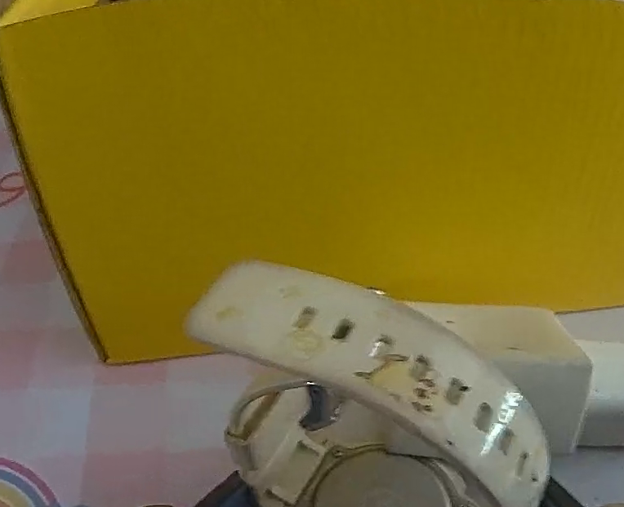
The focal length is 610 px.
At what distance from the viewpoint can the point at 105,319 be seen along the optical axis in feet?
0.576

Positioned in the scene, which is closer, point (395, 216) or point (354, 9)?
point (354, 9)

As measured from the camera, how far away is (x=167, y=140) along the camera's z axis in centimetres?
13.7

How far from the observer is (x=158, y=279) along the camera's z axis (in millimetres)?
167

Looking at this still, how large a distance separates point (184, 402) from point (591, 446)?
0.411 feet

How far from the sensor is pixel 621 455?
0.160 meters

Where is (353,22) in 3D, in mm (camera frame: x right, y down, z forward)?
(8, -49, 122)

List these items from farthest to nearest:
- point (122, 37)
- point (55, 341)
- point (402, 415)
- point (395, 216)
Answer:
point (55, 341) → point (395, 216) → point (122, 37) → point (402, 415)

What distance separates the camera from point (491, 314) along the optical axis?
16.3cm

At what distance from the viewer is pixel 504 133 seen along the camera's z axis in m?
0.145

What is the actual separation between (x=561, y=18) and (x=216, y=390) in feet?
0.465

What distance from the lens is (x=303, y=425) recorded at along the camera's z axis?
123 millimetres

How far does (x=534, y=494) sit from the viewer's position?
0.096 metres

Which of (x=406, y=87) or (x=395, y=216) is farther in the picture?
(x=395, y=216)

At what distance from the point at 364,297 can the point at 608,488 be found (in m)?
0.113

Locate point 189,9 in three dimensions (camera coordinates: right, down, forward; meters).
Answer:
(-0.026, -0.050, 0.117)

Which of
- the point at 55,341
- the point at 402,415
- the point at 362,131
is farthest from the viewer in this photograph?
the point at 55,341

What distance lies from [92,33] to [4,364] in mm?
129

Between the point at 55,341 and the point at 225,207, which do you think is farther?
the point at 55,341

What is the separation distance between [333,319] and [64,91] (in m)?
0.081

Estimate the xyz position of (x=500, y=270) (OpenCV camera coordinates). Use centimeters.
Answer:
(5.8, 0.5, 18.1)

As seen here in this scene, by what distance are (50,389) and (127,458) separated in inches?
1.60

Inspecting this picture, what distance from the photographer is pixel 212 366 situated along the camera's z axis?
0.623 ft
